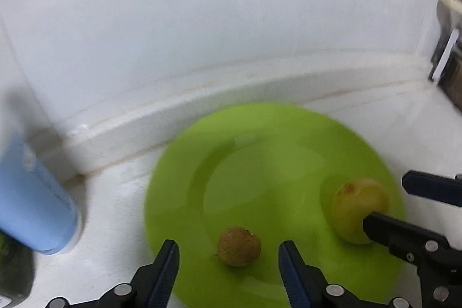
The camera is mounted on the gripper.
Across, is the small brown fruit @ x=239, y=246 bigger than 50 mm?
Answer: nope
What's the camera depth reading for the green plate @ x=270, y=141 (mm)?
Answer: 224
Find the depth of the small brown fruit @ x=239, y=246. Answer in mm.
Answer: 145
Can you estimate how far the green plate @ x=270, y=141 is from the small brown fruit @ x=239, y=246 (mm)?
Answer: 118
